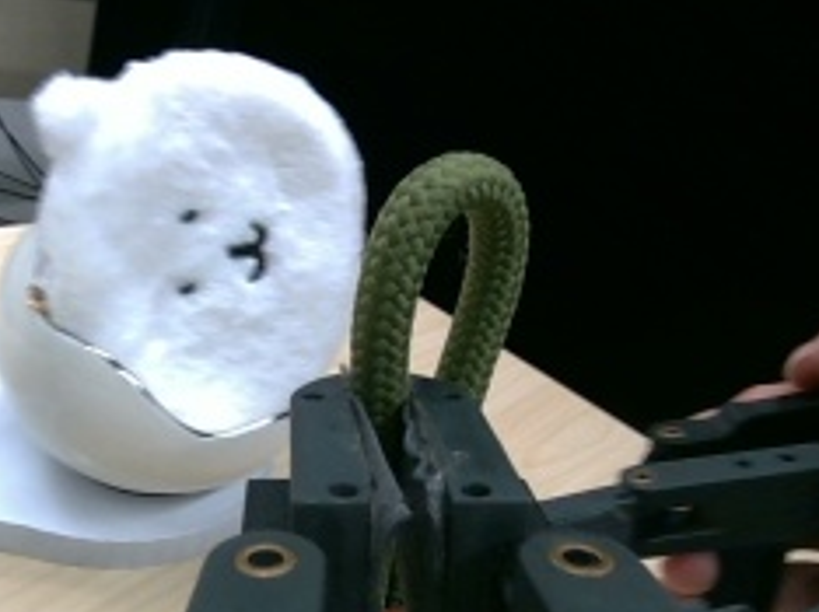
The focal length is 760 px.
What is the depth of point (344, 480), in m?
0.08
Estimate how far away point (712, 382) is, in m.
0.96
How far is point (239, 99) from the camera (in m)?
0.28
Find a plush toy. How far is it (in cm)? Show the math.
Location: (197, 236)
Endpoints: (197, 50), (197, 428)
Span in pixels = 428 - 50 = 378 px
True span ~ 13.7 cm
Depth = focal length * true span / span in pixels = 760 * 13.7 / 378 = 27.5 cm
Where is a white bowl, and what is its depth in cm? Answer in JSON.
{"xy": [96, 417], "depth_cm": 26.3}
